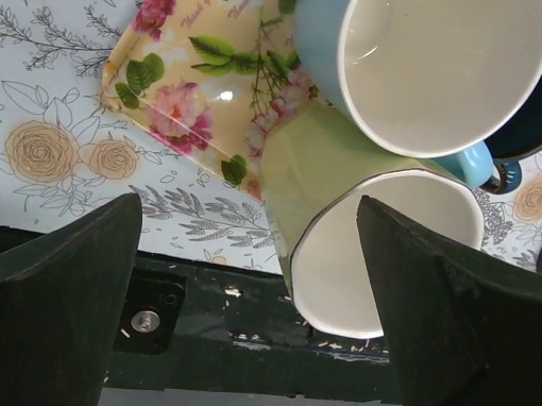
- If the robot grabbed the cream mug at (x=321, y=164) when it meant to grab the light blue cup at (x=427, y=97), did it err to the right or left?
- Left.
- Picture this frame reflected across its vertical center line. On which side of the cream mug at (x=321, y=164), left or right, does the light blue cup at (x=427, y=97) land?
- Left.
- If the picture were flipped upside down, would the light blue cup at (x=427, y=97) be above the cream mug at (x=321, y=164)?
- No.
